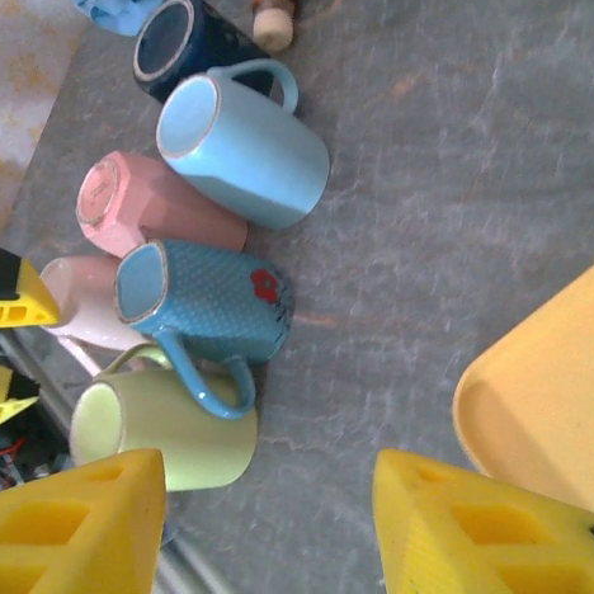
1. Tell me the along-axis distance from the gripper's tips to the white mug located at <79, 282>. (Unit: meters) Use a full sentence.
Moving straight along its axis, the tool tip reaches the level of the white mug located at <79, 282> after 0.254 m.
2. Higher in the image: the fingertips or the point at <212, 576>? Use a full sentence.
In the image, the fingertips appear higher than the point at <212, 576>.
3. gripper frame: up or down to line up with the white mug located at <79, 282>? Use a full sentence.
In the tool frame, pointing straight at the white mug located at <79, 282> requires the gripper to move down.
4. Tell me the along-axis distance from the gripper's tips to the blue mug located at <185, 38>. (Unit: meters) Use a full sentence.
Moving straight along its axis, the tool tip reaches the level of the blue mug located at <185, 38> after 0.337 m.
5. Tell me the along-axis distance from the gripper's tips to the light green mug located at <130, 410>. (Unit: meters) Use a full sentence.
Moving straight along its axis, the tool tip reaches the level of the light green mug located at <130, 410> after 0.157 m.
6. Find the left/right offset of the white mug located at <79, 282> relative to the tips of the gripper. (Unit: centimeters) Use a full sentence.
The sideways correction needed to align the end effector with the white mug located at <79, 282> is 13.8 cm to the left.
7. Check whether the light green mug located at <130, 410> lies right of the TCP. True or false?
False.
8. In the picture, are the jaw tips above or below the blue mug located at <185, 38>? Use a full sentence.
In the picture, the jaw tips are below the blue mug located at <185, 38>.
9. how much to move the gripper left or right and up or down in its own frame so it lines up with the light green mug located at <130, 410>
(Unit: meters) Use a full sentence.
The alignment correction needed for the light green mug located at <130, 410> in the end effector's frame is 0.081 m to the left and 0.118 m down.
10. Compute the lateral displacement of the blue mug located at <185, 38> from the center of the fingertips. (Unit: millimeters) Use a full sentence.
The lateral move that lines the hand up with the blue mug located at <185, 38> is 62 mm to the left.
